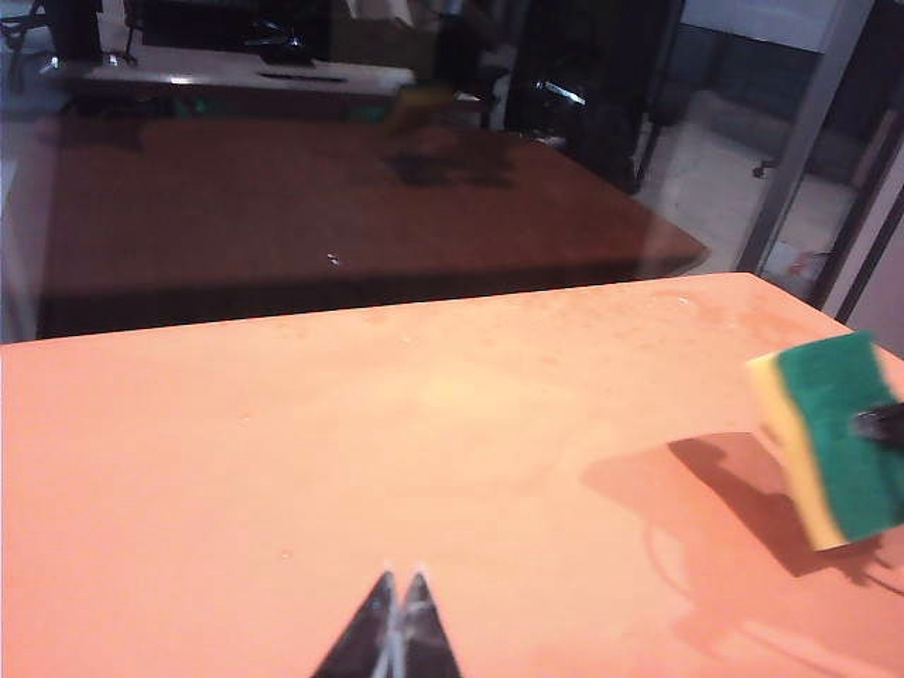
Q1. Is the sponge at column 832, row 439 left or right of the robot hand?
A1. right

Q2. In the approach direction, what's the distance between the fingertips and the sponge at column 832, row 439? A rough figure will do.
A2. 19 cm

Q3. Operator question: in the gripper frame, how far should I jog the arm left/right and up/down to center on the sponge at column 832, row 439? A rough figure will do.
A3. 19 cm right; 12 cm down

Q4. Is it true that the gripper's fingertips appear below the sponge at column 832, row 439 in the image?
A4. yes

